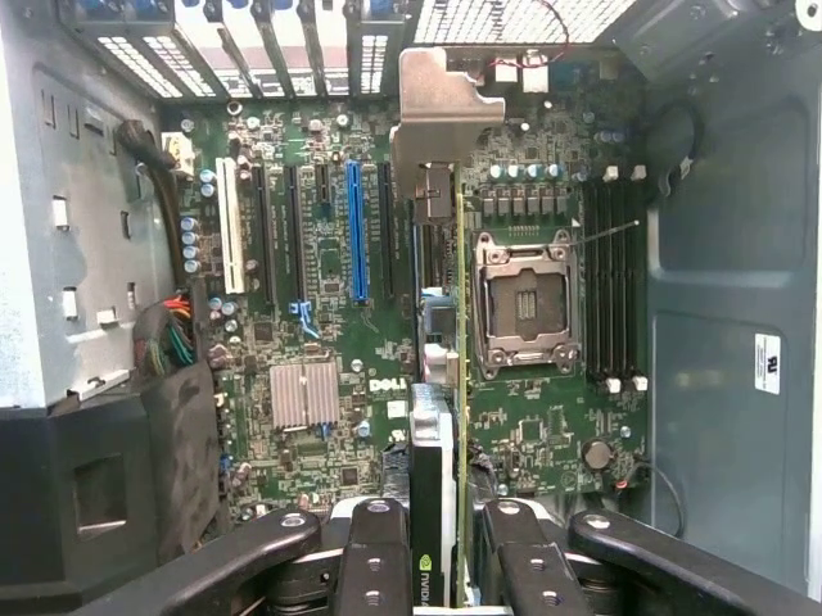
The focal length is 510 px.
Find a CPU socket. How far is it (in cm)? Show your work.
Pixel: (527, 307)
Edges: (524, 245), (528, 364)
Size in pixels = sqrt((528 - 524)^2 + (364 - 245)^2) = 119 px
Physical size ≈ 8.4 cm
Depth = focal length * physical size / size in pixels = 510 * 8.4 / 119 = 36.0 cm
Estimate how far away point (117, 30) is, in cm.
22.4
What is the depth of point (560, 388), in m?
0.367
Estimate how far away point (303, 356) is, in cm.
34.5
